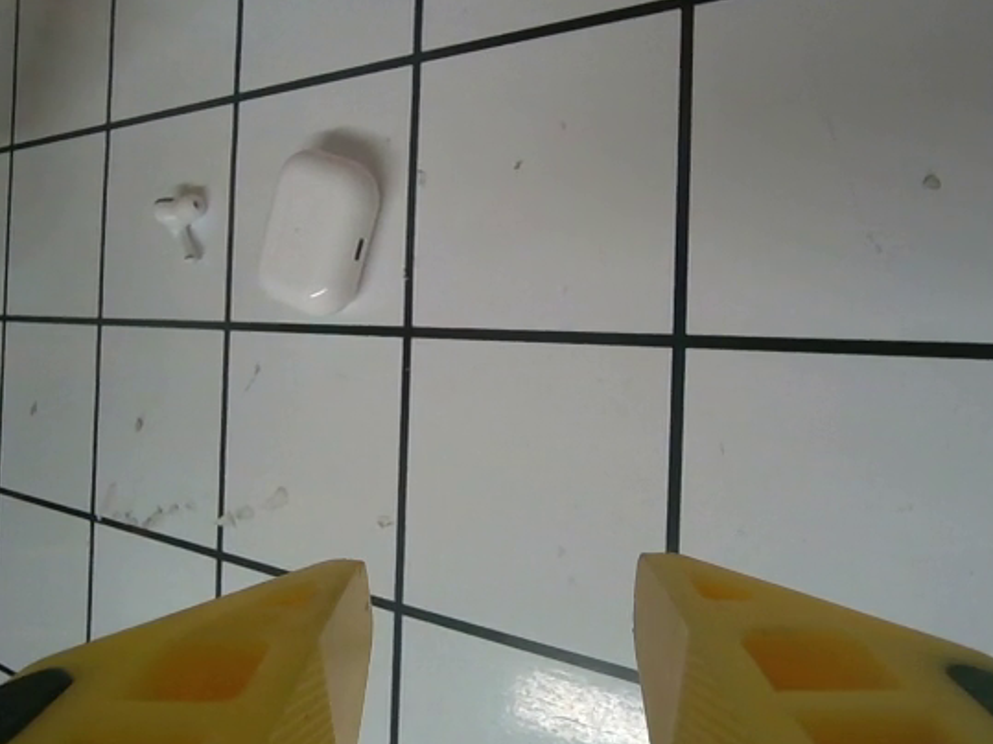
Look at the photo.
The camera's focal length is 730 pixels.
Input: An arrow in the image starts at the white earbud at pixel 177,212 and ends at the tile at pixel 546,194. Ignoring vertical movement, which way does it point, left or right? Answer in JSON.
Output: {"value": "right"}
Input: To push the white earbud at pixel 177,212 toward the tile at pixel 546,194, should I put my hand on the right or left side of the white earbud at pixel 177,212, as seen from the camera? Answer in JSON.
Output: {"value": "left"}
